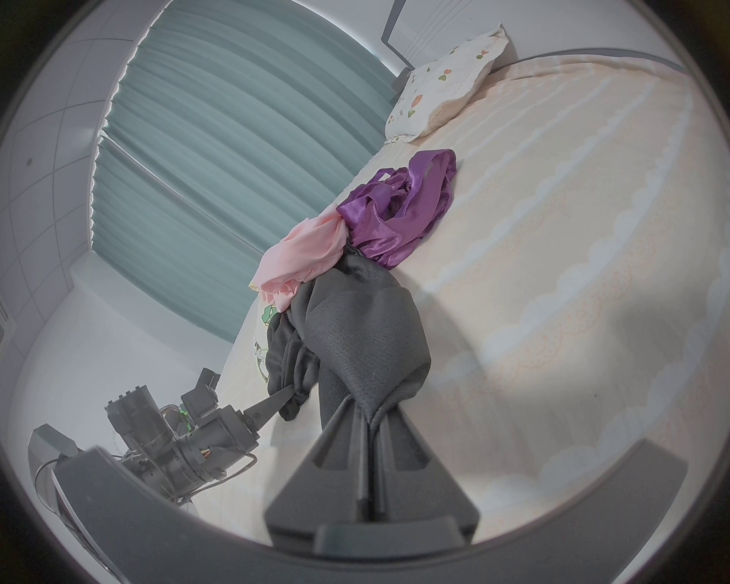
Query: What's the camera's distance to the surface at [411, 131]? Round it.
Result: 46cm
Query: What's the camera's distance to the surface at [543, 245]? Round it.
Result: 10cm
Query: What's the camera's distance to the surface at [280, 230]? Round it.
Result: 154cm
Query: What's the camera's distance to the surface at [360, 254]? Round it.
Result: 25cm
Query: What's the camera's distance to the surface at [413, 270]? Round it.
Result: 20cm
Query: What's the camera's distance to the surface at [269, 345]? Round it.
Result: 29cm
